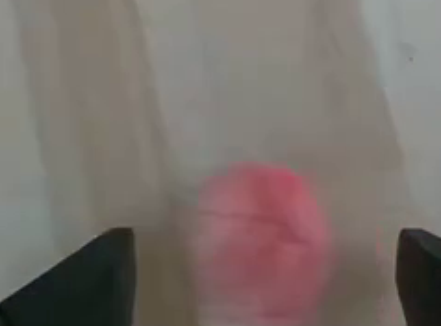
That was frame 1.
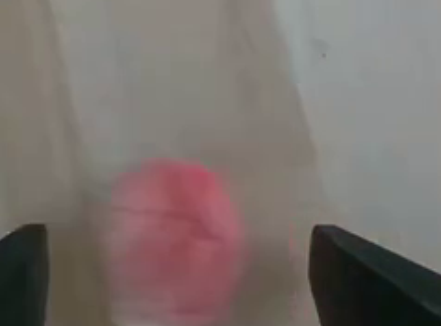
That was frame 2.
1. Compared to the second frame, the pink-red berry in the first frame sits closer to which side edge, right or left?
right
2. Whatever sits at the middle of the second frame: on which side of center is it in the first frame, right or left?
right
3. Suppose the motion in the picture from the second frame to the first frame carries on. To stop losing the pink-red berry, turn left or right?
right
